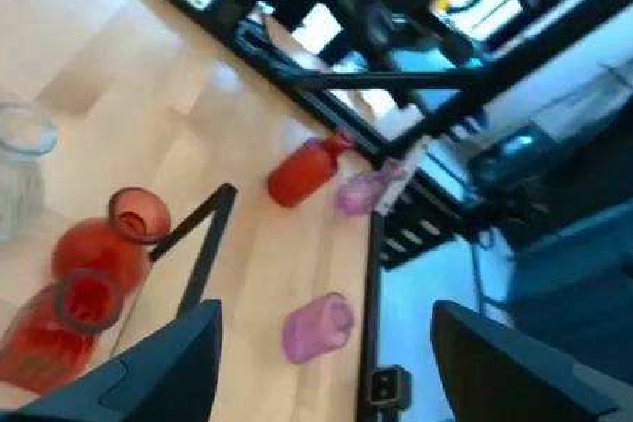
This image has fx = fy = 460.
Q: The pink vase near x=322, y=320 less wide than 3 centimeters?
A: No
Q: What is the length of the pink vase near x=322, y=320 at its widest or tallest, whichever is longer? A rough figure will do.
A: Approx. 9 centimeters
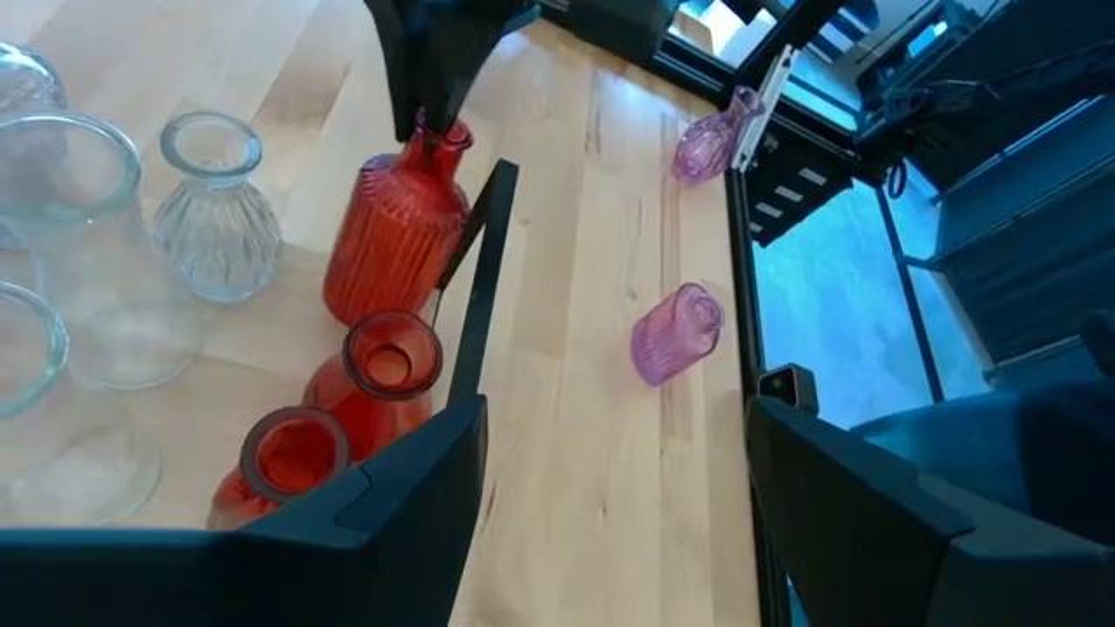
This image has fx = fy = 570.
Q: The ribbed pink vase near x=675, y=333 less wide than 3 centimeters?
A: No
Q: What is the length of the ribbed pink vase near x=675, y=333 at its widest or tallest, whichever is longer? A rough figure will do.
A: Approx. 9 centimeters
